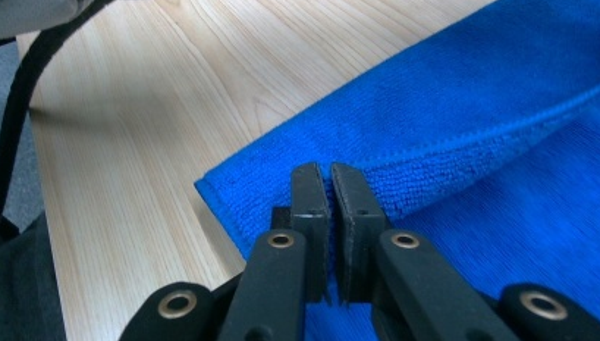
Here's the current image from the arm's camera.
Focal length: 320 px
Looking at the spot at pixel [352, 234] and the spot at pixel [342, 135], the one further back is the spot at pixel [342, 135].
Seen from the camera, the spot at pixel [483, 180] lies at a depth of 13.8 cm.
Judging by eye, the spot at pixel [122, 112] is 20.1 cm from the camera.
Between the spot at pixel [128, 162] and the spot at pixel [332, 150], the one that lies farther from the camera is the spot at pixel [128, 162].
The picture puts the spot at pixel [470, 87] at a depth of 17.0 cm.
